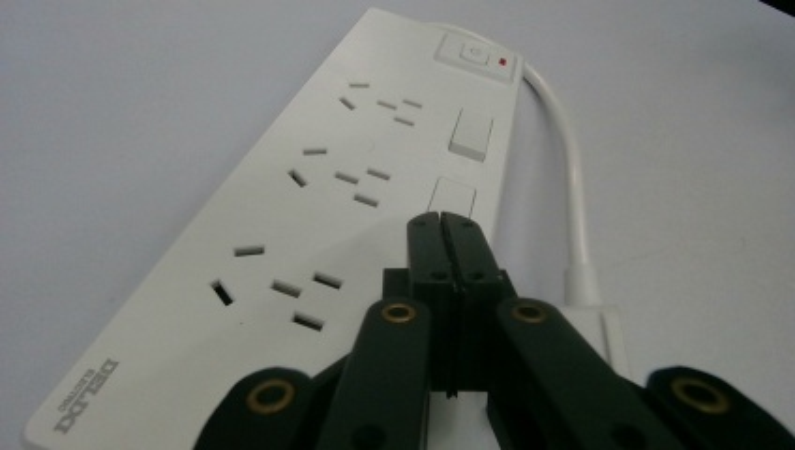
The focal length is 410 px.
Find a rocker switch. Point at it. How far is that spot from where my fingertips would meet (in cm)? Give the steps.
Where the fingertips would meet: pixel (432, 252), depth ≈ 11.4 cm
Rocker switch: pixel (452, 199), depth ≈ 13.6 cm
Forward = object depth - fingertip depth = 13.6 - 11.4 = 2.2 cm
Right of the fingertips ≈ 0.9 cm
Down from the fingertips ≈ -1.6 cm
Distance = √(forward² + right² + down²) = √(2.2² + 0.9² + (-1.6)²) = 2.9 cm
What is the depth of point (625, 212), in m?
0.183
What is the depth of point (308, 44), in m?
0.223
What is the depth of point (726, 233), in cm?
18.6
